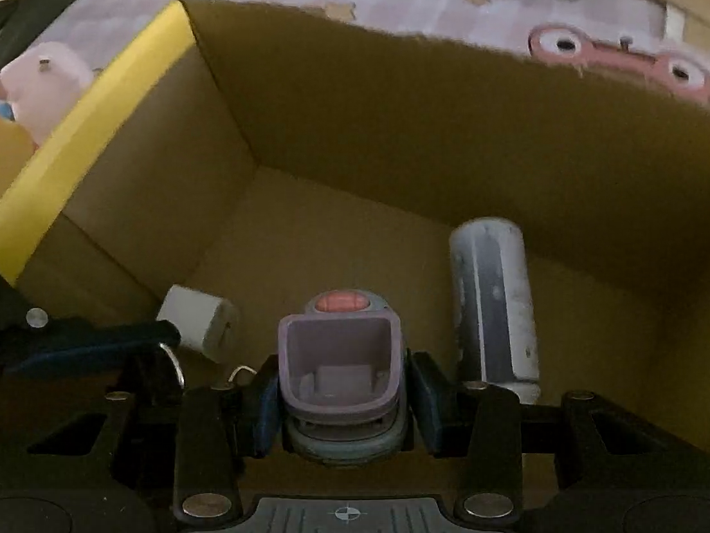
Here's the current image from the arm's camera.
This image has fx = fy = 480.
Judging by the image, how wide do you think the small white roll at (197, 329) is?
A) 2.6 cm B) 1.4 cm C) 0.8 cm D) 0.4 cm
A)
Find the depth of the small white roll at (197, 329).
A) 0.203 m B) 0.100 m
A)
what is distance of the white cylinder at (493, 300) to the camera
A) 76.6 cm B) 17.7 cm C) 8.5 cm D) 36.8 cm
B)
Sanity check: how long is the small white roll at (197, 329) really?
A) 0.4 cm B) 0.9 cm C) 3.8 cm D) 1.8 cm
C)
